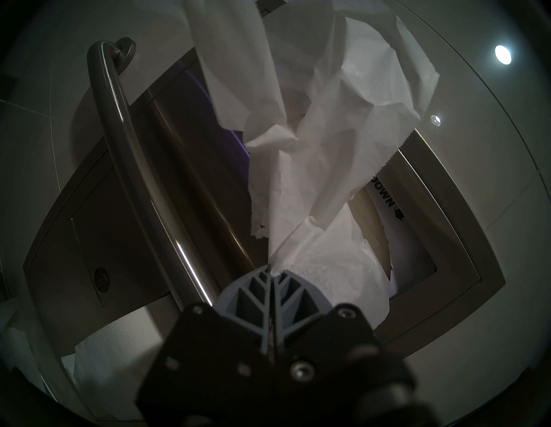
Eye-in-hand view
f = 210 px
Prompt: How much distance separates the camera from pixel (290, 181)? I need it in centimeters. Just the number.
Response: 13.1

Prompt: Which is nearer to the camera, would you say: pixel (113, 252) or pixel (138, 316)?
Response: pixel (138, 316)

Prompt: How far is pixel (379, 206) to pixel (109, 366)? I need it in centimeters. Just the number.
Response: 35.0

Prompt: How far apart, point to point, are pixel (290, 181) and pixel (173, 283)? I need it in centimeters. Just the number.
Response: 12.7

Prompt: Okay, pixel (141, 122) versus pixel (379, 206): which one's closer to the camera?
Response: pixel (379, 206)

